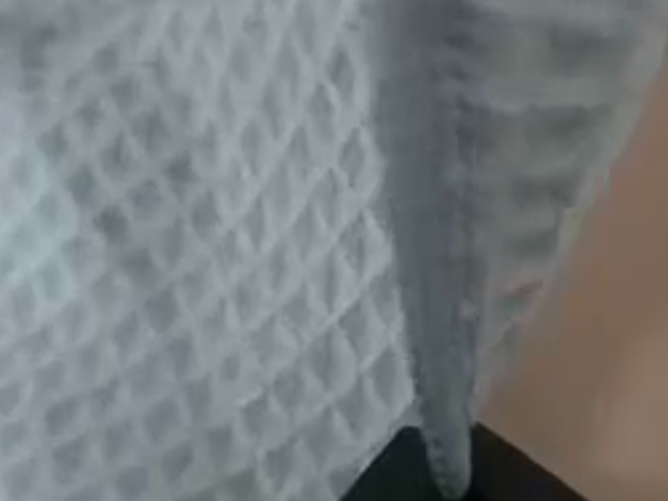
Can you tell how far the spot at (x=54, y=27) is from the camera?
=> 15 cm
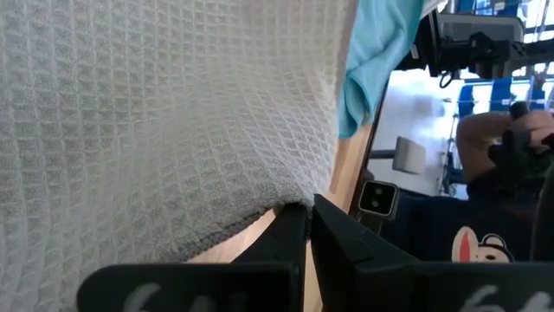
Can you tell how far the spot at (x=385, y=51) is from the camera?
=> 40 cm
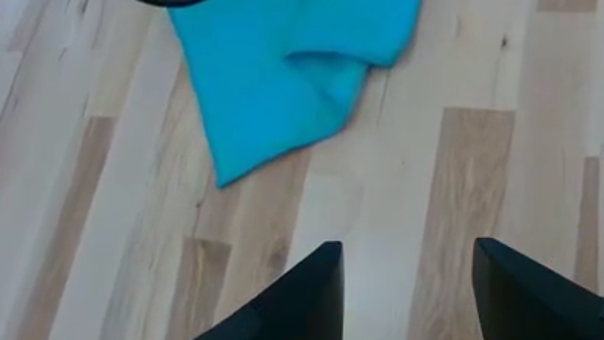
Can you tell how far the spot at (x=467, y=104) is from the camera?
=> 32 cm
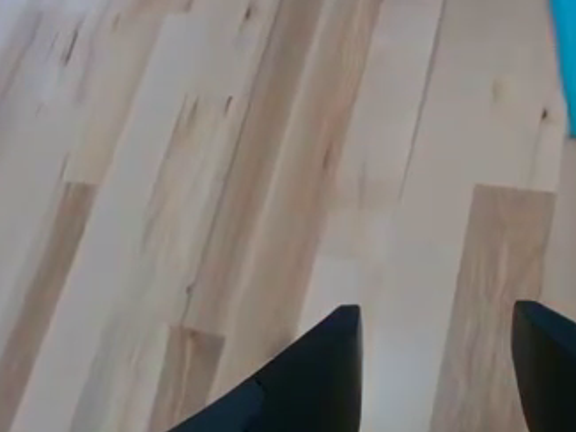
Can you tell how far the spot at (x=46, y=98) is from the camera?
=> 49 cm
